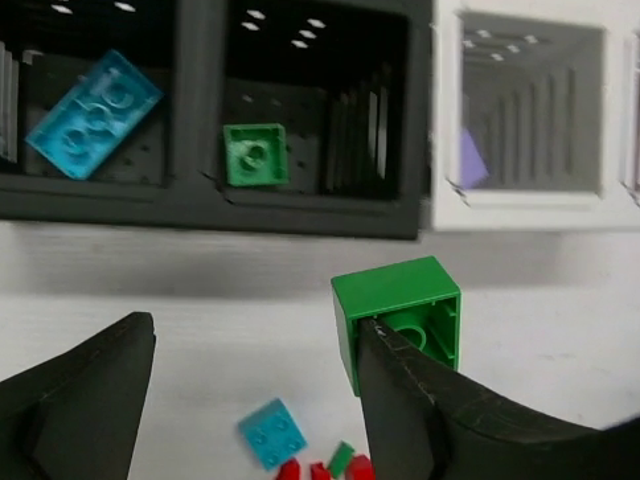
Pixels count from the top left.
Please tell me the depth of the purple lego at x=470, y=156 as seen from the camera. Answer in cm. Number only. 31.1
For the green lego at x=400, y=304 and the light blue lego at x=93, y=114, whose distance to the camera is larger? light blue lego
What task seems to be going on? Sorting toy bricks into bins
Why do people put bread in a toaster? People toast bread to make it warm, brown and crisp.
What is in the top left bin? A blue toy brick
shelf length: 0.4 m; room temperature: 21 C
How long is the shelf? The shelf is 0.4 m long.
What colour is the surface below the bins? White or light grey
